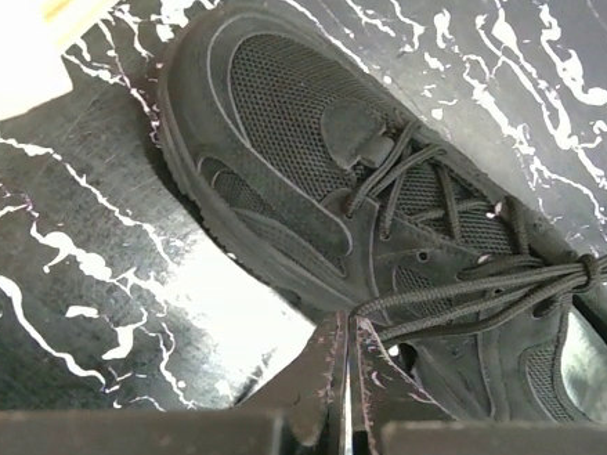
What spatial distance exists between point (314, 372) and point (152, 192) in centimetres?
16.6

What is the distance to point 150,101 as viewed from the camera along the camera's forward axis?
9.89 inches

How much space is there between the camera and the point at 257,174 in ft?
0.67

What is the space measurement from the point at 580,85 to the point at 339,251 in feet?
0.84

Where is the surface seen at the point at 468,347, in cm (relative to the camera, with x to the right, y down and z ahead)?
(6.3, 4.6, 19.9)

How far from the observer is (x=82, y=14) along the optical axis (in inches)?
8.94

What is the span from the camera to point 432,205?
0.644 feet

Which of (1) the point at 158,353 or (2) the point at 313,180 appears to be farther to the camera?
(1) the point at 158,353

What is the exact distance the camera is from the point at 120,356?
232 mm

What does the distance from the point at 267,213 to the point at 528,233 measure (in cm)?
9.9

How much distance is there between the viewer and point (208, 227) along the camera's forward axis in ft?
0.81

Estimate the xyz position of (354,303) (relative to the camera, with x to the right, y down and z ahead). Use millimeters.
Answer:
(22, 33, 228)

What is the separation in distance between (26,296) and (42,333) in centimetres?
1.6

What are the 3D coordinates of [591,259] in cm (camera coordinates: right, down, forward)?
(10.4, 1.1, 18.5)

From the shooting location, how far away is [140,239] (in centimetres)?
24.1

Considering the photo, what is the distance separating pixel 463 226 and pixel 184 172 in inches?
4.54

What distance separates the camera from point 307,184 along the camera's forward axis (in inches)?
7.85

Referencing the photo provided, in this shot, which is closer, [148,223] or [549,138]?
[148,223]

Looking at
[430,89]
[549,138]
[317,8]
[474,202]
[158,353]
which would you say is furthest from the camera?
[549,138]

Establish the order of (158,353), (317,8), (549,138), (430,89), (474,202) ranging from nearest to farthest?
(474,202), (158,353), (317,8), (430,89), (549,138)

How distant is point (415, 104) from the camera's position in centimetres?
30.2

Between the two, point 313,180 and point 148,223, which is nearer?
point 313,180

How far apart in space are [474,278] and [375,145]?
6.0cm
